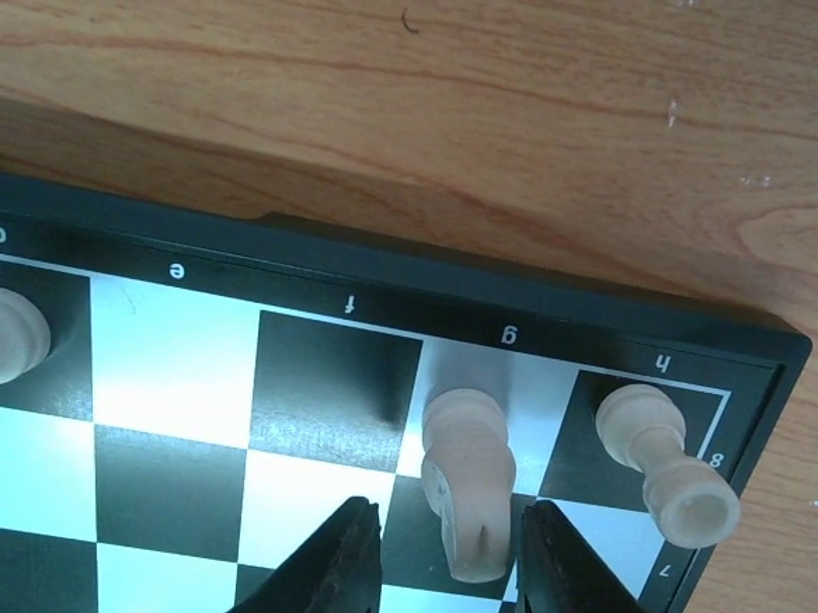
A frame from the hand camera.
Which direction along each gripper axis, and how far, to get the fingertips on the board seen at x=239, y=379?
43 mm left, 17 mm up and 23 mm forward.

